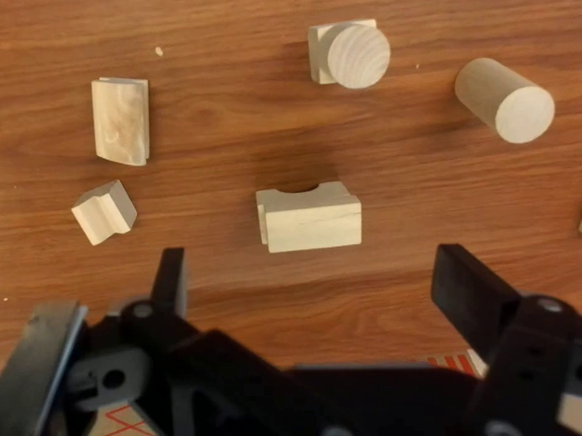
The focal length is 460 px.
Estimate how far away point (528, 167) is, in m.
0.328
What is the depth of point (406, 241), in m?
0.352
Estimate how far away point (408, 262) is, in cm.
35.8
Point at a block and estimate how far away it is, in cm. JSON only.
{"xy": [297, 199], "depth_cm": 31.3}
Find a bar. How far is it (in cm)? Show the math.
Pixel: (314, 228)
Endpoints: (307, 192), (314, 248)
Apparent size = √((314 - 307)² + (248 - 192)²) = 56 px
True size ≈ 3.9 cm
Distance = focal length · true size / apparent size = 460 · 3.9 / 56 = 32.0 cm
